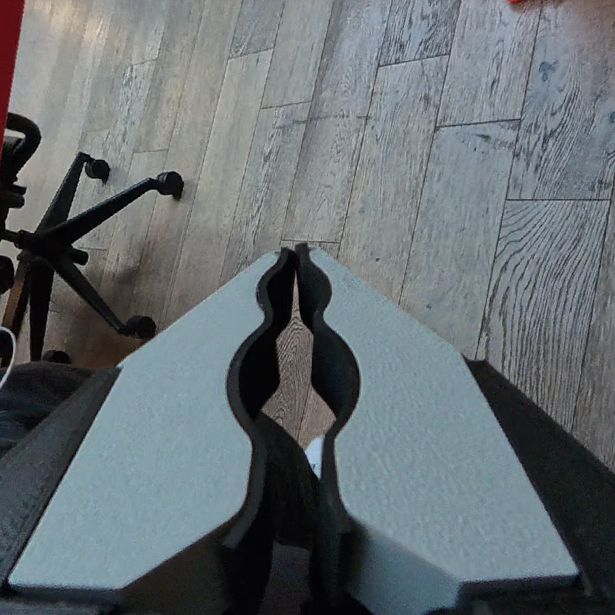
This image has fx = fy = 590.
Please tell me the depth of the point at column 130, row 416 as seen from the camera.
Around 8.6 cm
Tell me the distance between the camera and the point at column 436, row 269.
Around 108.1 cm
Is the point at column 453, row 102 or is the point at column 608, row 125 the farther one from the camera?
The point at column 453, row 102
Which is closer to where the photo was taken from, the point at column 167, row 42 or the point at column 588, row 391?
The point at column 588, row 391
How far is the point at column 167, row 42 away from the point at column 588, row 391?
Around 153.6 cm
